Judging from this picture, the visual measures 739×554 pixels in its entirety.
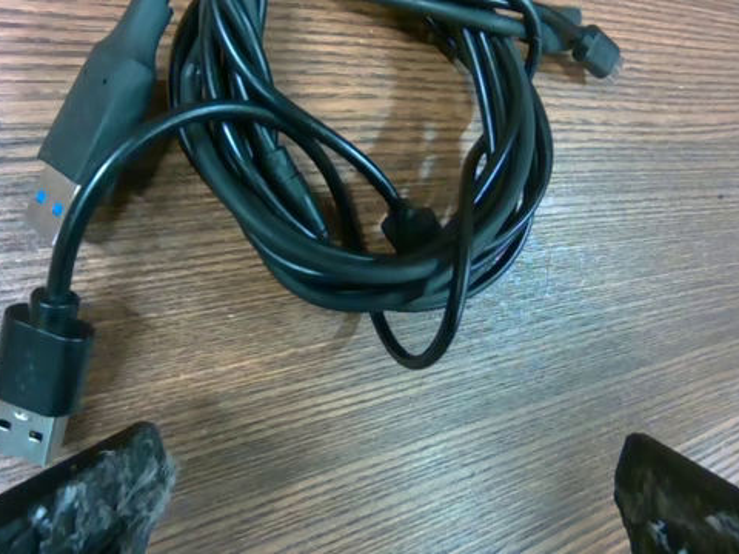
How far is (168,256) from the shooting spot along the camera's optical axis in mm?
112

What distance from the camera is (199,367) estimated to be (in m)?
0.115

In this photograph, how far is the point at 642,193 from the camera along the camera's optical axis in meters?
0.175

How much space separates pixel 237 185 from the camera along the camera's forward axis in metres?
0.097

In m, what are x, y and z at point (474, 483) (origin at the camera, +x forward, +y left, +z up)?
(0.147, -0.032, -0.062)

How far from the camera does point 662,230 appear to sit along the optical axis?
18.0 cm

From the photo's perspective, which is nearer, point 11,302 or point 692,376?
point 11,302

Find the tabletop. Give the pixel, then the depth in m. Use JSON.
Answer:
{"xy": [704, 277], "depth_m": 0.191}

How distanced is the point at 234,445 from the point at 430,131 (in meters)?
0.096

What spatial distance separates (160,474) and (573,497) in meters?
0.133

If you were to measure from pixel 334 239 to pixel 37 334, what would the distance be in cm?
6.5

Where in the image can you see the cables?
[377,173]

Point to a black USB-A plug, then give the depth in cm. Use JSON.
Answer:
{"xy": [36, 377], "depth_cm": 9.0}

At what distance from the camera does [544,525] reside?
15.9cm

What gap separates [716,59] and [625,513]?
0.189 meters

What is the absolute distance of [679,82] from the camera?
18.2 cm

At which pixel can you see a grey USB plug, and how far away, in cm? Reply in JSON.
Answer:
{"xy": [97, 114], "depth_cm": 9.2}

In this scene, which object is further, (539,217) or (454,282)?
(539,217)

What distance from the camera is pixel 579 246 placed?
0.534 feet

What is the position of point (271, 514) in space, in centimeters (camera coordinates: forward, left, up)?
(12.3, 2.4, -5.8)

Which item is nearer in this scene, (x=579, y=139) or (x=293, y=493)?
(x=293, y=493)
